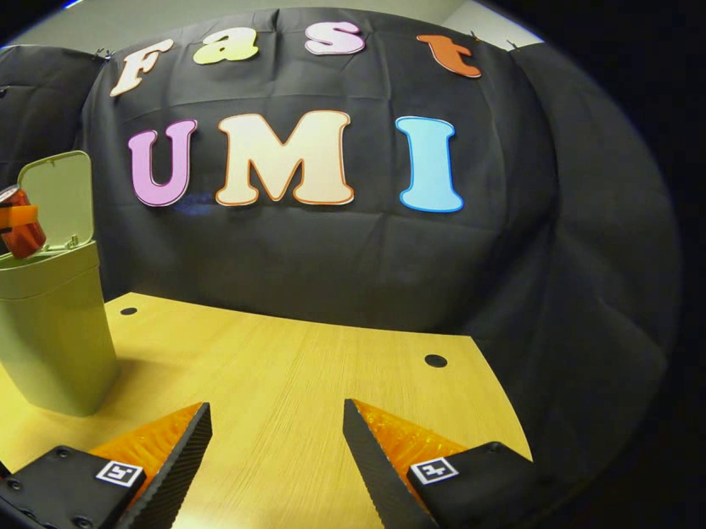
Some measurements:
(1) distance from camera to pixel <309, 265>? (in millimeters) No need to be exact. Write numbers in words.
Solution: Six hundred seventy-nine millimetres.
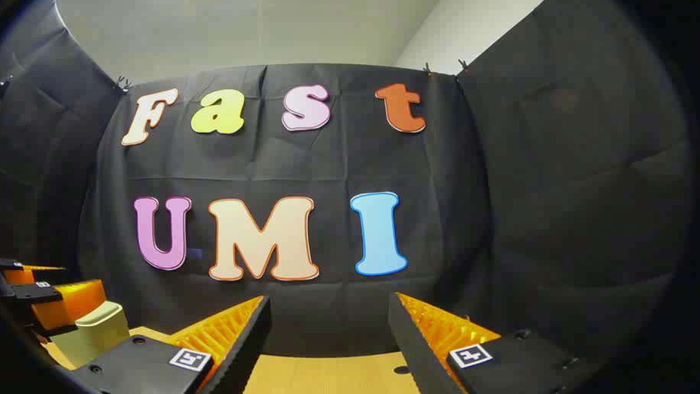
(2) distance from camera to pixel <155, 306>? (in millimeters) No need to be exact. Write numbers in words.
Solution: Five hundred eighty-two millimetres.
